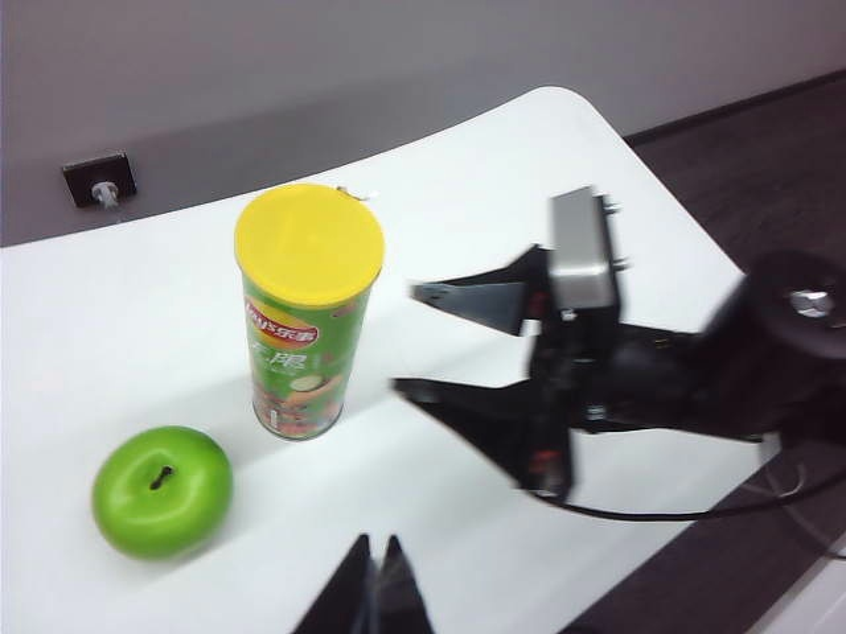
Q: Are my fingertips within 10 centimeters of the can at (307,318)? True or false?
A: False
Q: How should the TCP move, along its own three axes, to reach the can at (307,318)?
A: 5.5 centimeters left, 6.3 centimeters down, 19.1 centimeters forward
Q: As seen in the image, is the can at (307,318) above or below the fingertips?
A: Above
